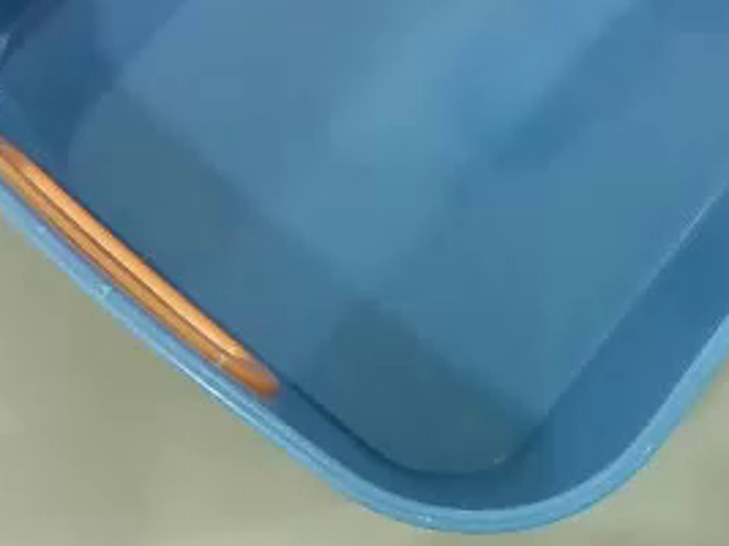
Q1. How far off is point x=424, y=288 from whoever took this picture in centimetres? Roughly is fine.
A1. 25

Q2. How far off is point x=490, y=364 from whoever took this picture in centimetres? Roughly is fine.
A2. 24

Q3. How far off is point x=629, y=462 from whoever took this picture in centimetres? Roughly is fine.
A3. 15

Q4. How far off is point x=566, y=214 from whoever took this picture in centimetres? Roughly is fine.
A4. 25

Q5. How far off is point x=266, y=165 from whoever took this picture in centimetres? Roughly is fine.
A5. 26

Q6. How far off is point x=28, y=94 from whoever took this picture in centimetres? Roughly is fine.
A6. 26

